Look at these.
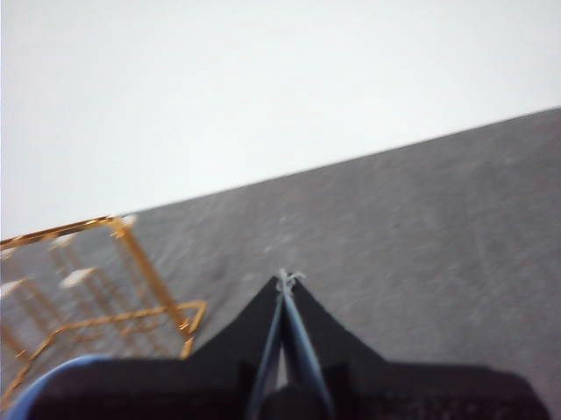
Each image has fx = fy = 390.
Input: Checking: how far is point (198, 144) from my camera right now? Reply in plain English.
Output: 0.81 meters from the camera.
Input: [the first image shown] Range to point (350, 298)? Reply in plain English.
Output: Its depth is about 0.44 meters.
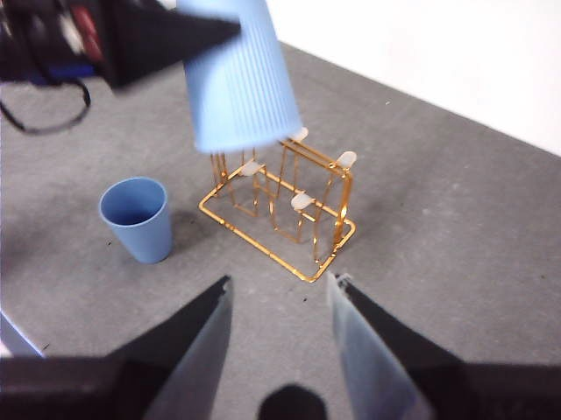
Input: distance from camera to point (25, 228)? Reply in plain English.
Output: The camera is 0.59 meters from point (25, 228).
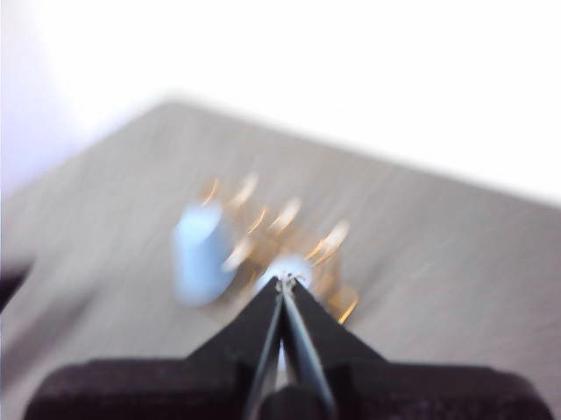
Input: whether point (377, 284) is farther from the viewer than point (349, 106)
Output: No.
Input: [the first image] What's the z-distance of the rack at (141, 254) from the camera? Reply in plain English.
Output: Roughly 0.40 meters from the viewpoint.
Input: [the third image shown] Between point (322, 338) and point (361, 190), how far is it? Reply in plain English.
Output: That's roughly 0.71 meters.
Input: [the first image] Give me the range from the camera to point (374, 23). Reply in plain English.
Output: Looks like 0.68 meters.
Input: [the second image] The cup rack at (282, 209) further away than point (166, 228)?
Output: Yes.
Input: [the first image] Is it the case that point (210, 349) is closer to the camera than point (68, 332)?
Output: Yes.
